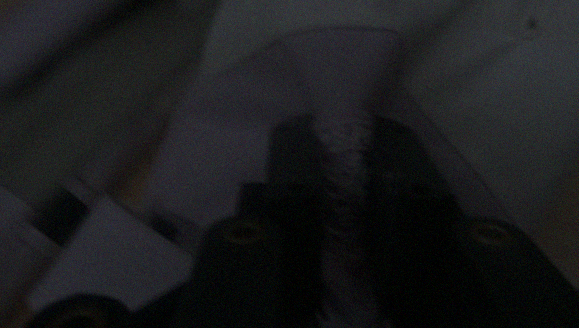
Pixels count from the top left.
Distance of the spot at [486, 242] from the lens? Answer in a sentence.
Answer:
The spot at [486, 242] sits about 6.4cm away.
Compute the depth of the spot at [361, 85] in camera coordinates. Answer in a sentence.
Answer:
It's 9.0cm away.
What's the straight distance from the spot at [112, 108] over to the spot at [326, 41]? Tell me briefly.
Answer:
About 12.0cm.
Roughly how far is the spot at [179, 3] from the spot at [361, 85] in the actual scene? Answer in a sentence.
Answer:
I get 14.4cm.
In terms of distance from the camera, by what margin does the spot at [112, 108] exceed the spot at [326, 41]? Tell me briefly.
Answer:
About 9.4cm further away.
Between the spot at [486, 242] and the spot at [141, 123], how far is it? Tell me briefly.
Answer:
About 14.8cm apart.
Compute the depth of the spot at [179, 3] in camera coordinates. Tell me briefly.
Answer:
20.8cm from the camera.
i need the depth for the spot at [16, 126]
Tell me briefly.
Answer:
Roughly 17.9cm.
